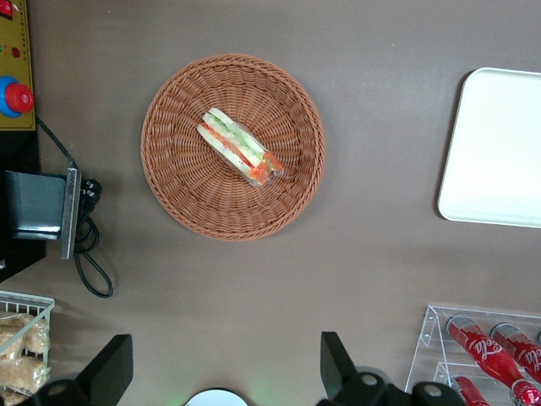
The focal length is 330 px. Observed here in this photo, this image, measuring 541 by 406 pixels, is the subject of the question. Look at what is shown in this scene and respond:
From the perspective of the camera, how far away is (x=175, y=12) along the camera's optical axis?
52.3 centimetres

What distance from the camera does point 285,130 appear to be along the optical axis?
1.816 ft

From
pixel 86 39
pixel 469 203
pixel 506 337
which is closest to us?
pixel 86 39

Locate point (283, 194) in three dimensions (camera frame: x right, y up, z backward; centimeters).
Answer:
(1.9, 2.1, -57.2)

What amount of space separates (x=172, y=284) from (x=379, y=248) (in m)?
0.401

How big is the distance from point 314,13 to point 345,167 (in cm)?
25.5

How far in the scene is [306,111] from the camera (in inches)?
19.96

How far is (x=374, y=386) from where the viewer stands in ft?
0.329

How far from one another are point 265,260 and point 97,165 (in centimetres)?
34.6

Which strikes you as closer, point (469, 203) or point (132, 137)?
point (132, 137)

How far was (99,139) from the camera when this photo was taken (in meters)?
0.565

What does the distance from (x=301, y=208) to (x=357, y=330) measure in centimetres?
30.3

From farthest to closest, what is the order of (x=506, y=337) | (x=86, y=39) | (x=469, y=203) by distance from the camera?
(x=506, y=337)
(x=469, y=203)
(x=86, y=39)

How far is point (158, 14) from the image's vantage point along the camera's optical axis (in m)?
0.523

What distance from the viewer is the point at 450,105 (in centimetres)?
56.5

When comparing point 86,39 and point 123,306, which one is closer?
point 86,39

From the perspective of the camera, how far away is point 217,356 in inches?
26.37

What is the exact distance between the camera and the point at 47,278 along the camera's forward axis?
623 millimetres

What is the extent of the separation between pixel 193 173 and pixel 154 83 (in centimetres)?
16.3

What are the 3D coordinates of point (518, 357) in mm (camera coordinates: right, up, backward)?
(454, -277, -604)

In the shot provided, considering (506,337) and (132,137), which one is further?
(506,337)

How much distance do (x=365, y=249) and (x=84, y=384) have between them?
0.569 m

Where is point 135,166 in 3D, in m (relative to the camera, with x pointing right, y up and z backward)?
(-0.242, 0.072, -0.577)
